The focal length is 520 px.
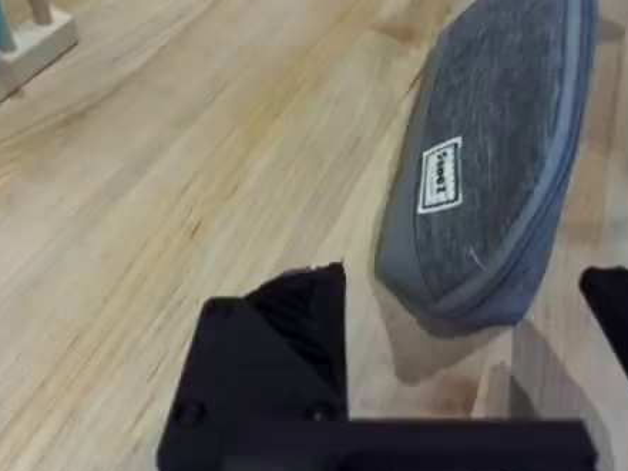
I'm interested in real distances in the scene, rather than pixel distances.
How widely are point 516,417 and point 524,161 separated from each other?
11.3 cm

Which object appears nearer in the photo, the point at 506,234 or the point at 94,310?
the point at 506,234

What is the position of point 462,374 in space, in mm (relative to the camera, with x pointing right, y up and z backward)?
(66, -62, -226)

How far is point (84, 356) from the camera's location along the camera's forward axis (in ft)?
0.671

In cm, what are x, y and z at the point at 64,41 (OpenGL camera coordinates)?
(-13.2, 10.3, -28.6)

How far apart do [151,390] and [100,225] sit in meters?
0.079

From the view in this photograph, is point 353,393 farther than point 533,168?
Yes

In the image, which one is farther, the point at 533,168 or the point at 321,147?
the point at 321,147

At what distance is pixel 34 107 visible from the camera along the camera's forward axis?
26.6cm

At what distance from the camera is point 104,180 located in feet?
0.819

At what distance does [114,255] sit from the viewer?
9.04 inches

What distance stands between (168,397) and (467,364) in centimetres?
12.7

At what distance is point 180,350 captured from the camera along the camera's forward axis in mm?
212

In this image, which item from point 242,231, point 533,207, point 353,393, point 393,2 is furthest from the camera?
point 393,2

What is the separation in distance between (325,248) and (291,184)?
0.041 metres

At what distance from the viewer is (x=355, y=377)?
0.712 feet

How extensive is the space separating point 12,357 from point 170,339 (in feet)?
0.183

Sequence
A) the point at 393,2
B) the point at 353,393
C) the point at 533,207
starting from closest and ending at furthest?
1. the point at 533,207
2. the point at 353,393
3. the point at 393,2

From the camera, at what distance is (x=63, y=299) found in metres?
0.215

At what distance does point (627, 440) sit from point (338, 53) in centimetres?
26.5

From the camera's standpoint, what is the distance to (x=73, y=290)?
0.218 metres

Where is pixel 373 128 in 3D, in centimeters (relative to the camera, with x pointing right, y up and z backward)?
(3.5, 6.2, -29.9)

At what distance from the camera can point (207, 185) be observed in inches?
10.16
